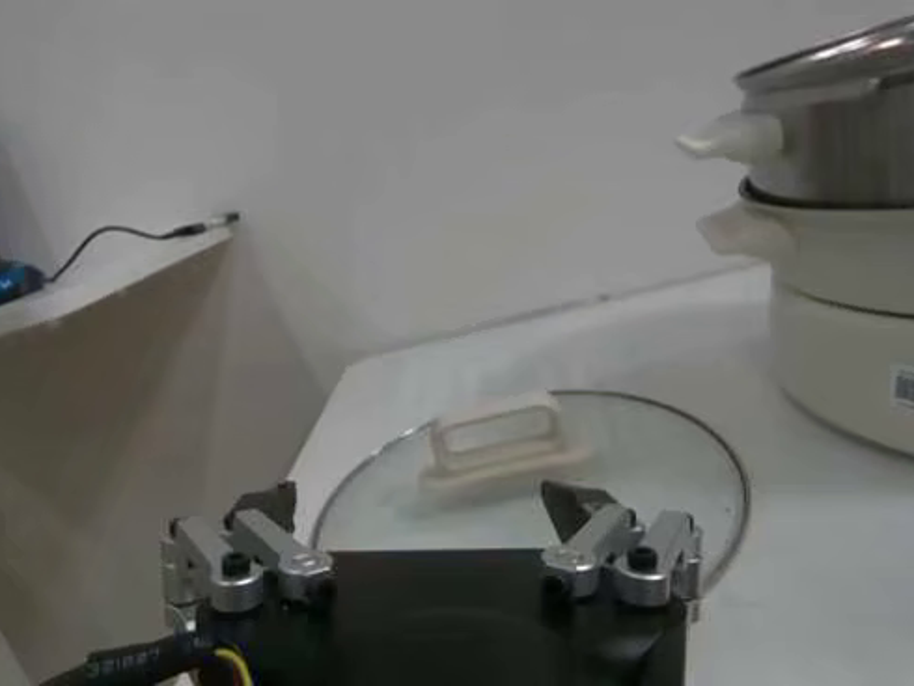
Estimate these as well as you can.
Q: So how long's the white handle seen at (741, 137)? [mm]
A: 51 millimetres
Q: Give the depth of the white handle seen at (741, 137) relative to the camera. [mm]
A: 344 millimetres
